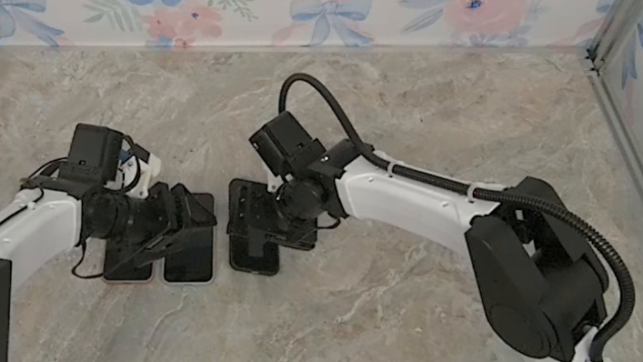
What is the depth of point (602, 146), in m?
1.11
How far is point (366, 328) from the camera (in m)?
0.91
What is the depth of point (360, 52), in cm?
124.8
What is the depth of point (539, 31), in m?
1.25
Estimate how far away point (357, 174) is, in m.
0.70
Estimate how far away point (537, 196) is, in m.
0.58
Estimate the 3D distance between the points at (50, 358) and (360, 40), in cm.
75.9
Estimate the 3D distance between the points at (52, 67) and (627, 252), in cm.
96.8
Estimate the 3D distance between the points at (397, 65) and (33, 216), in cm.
78.8
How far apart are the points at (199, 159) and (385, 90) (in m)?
0.35
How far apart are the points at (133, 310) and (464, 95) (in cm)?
66.4
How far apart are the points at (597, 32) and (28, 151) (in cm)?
102.6
